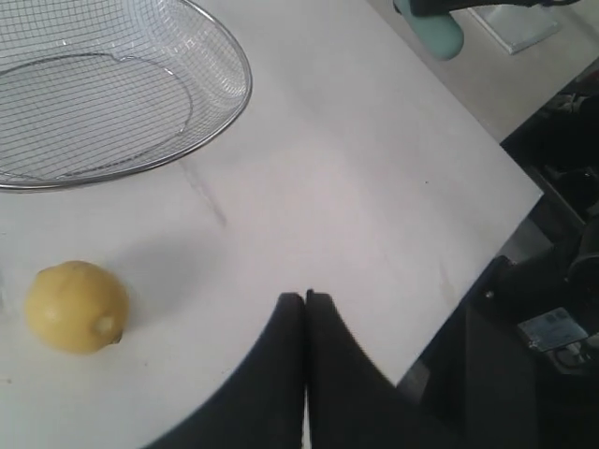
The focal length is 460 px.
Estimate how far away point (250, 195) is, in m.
0.459
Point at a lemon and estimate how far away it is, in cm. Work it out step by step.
Position in the image: (76, 303)
Opposite edges: (63, 349), (91, 264)
Span in pixels = sqrt((91 - 63)^2 + (349 - 264)^2) = 89 px
True span: about 5.4 cm
Depth = focal length * true span / span in pixels = 460 * 5.4 / 89 = 27.9 cm
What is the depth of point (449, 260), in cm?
53.3
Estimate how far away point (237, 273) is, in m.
0.402
